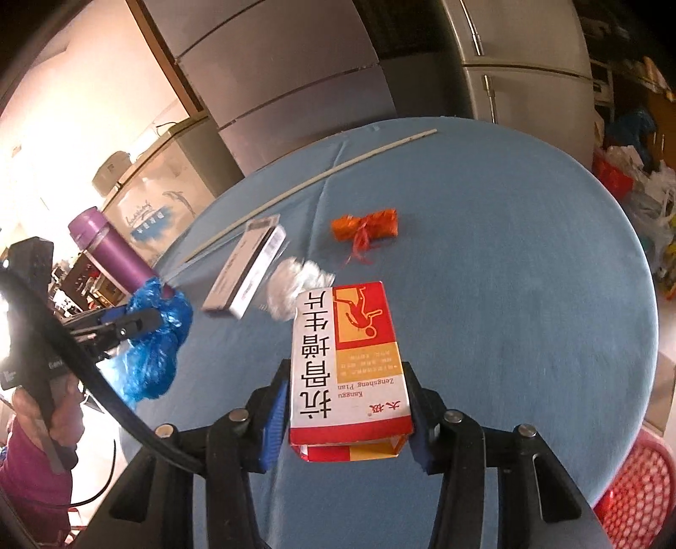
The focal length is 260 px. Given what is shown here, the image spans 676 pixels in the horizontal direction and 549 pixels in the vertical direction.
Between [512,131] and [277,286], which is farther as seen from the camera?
[512,131]

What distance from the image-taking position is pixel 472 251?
0.214 meters

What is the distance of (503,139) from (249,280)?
465 millimetres

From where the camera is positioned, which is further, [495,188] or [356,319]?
[495,188]

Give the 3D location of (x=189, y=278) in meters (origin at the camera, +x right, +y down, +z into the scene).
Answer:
(-0.263, -0.031, 0.388)

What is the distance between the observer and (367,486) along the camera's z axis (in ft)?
0.430

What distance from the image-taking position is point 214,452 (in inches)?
2.13

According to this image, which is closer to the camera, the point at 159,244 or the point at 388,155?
the point at 388,155

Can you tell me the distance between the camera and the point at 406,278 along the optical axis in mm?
223

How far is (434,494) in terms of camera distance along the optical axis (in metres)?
0.113

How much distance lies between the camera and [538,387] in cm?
12.6

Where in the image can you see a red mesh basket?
(633, 494)

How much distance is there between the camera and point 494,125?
378 mm

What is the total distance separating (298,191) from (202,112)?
0.959 meters

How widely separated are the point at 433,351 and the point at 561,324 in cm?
10.6

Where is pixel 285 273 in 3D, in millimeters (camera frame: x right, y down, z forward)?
(-49, -19, 219)

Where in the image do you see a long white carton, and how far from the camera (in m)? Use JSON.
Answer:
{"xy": [245, 266], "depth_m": 0.221}

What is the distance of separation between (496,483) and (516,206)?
266 mm

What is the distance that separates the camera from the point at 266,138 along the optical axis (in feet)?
2.322

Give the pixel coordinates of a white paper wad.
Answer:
(295, 287)
